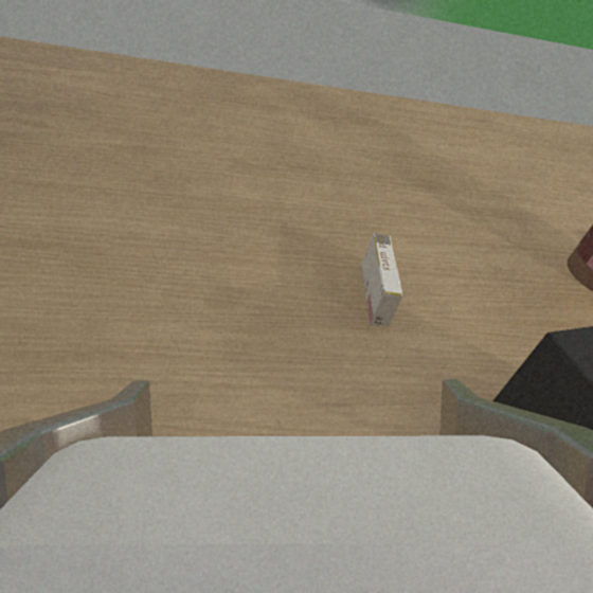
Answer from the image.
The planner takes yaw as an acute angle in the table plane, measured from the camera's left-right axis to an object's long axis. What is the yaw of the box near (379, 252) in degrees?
90°.

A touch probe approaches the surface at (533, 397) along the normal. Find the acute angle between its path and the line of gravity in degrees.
90°.

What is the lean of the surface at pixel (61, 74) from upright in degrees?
90°.

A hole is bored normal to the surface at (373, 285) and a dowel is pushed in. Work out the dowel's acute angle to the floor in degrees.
0°.

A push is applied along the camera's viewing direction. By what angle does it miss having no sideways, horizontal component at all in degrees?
47°.

